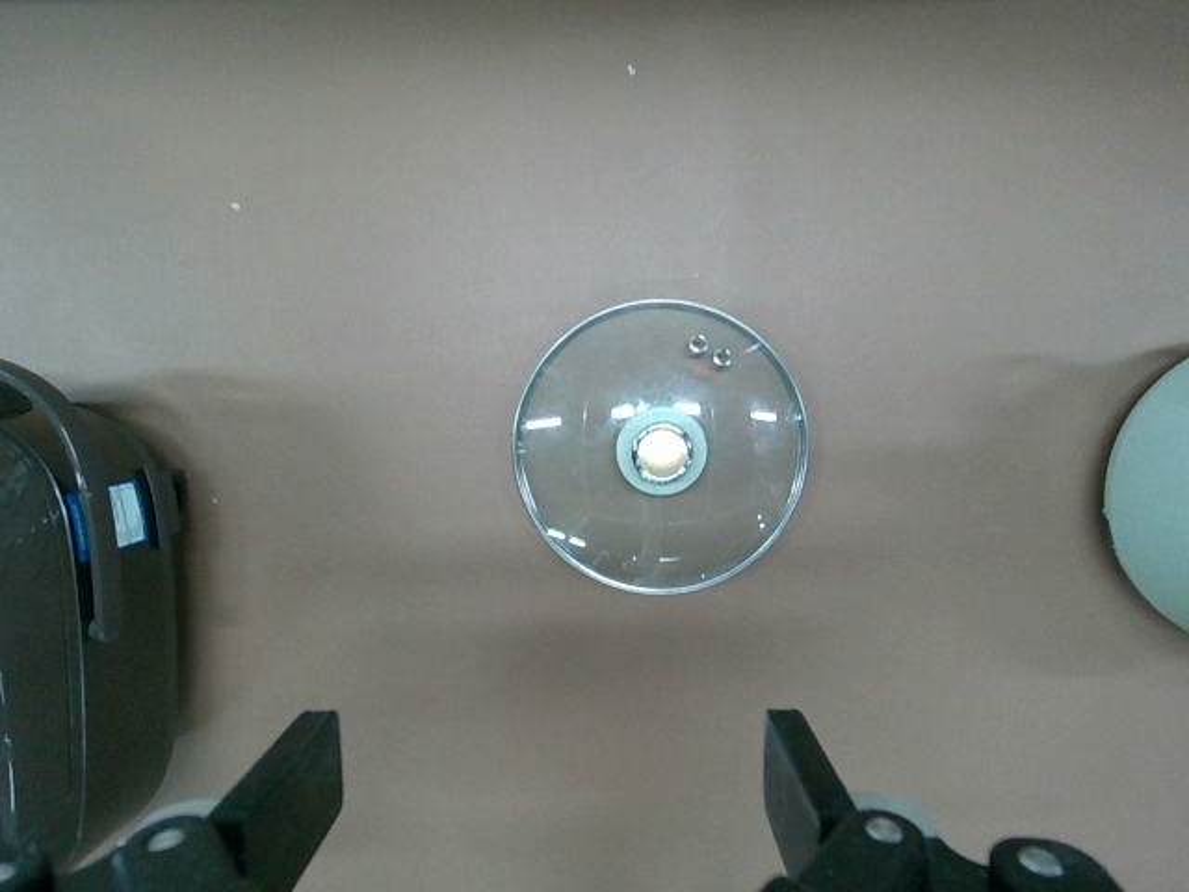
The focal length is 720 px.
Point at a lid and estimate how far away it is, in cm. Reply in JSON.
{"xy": [662, 435], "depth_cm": 54.4}
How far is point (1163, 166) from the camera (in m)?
0.560
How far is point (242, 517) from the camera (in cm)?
60.4
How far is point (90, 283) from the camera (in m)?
0.592
